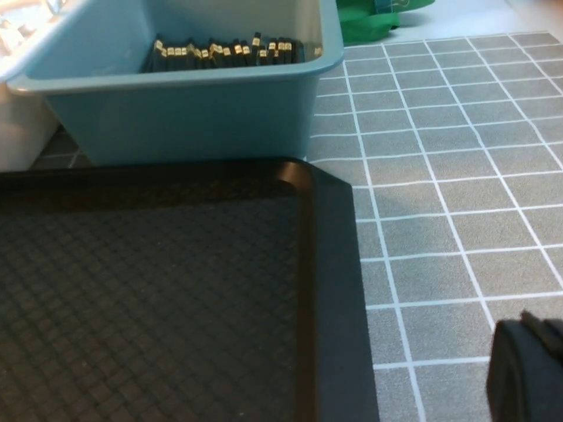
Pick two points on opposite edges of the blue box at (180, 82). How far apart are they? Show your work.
True span ≈ 20.3 cm
Endpoints: (9, 82), (317, 82)
Apparent span = 317 - 9 = 308 px
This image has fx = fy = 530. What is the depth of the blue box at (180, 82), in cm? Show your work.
Depth = focal length * true span / apparent span = 530 * 20.3 / 308 = 34.9 cm
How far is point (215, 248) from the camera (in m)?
0.35
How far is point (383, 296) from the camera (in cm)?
32.0
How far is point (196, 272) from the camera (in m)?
0.34
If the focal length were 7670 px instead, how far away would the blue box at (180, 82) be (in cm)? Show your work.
Depth = focal length * true span / apparent span = 7670 * 20.3 / 308 = 505.5 cm
